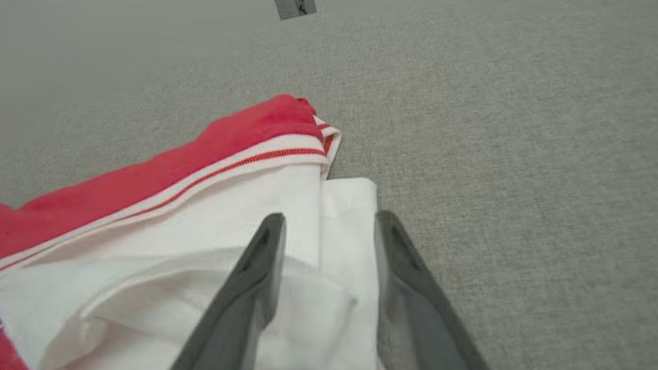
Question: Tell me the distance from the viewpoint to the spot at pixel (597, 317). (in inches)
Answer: 4.3 in.

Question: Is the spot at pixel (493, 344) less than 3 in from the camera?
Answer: Nope.

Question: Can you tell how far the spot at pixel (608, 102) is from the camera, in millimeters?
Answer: 168 mm.

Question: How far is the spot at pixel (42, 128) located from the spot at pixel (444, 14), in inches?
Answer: 13.1 in.

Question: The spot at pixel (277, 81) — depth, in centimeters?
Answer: 24.2 cm.

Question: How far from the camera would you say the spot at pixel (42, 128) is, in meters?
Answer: 0.274 m.

